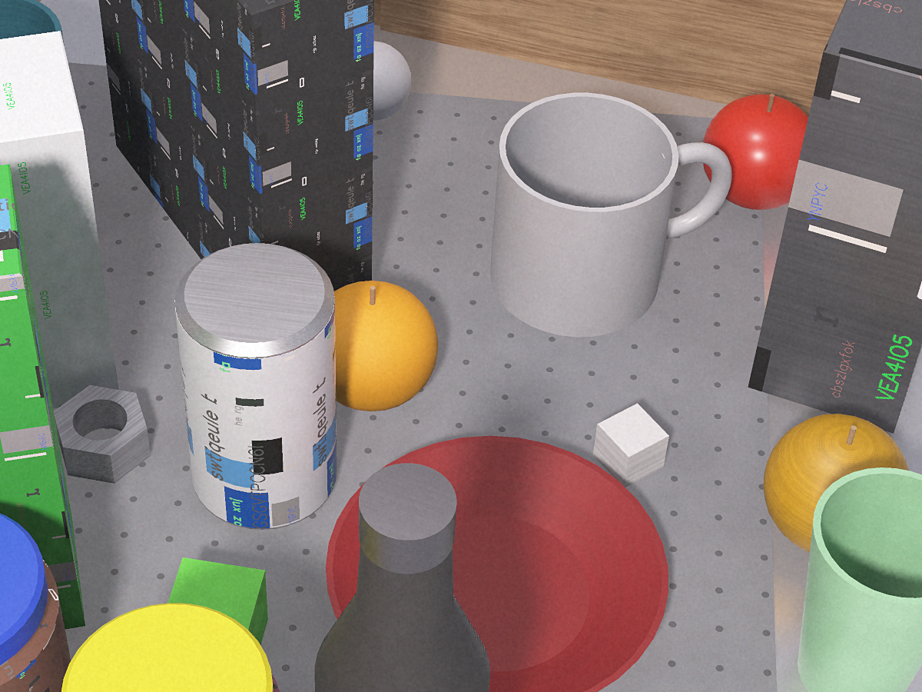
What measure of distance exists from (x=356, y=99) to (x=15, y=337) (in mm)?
229

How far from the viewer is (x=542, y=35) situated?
1085 millimetres

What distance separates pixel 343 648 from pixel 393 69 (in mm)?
469

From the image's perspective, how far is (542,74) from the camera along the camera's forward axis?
1093 mm

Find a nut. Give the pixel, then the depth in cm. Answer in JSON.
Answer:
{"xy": [97, 416], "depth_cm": 89.3}

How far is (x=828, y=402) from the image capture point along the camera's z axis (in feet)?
3.013

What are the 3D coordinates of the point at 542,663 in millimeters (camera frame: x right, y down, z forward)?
(34, 135, 815)

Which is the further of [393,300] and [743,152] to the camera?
[743,152]

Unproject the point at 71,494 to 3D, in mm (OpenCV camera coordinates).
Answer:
(-177, 67, 872)

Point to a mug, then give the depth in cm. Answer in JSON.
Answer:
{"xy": [585, 247], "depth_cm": 90.6}

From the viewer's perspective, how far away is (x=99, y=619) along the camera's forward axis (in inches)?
32.54

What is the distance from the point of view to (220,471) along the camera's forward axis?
0.834 metres

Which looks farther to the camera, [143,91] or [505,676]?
[143,91]

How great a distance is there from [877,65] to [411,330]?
9.54 inches

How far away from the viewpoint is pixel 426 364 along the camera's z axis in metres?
0.888

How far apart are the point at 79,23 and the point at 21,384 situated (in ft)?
1.486

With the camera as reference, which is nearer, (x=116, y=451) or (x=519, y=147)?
(x=116, y=451)

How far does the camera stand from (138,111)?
975mm

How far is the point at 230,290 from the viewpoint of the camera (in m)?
0.794
